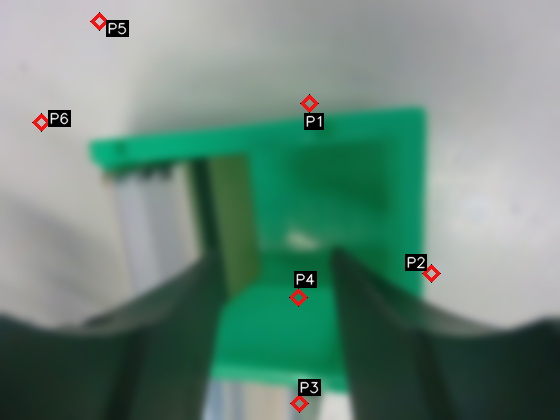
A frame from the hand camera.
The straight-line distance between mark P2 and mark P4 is 8 cm.
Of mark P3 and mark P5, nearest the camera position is mark P5.
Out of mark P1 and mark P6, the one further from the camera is mark P6.
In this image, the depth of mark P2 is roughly 20 cm.
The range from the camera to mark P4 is 22 cm.
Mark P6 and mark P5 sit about 9 cm from each other.
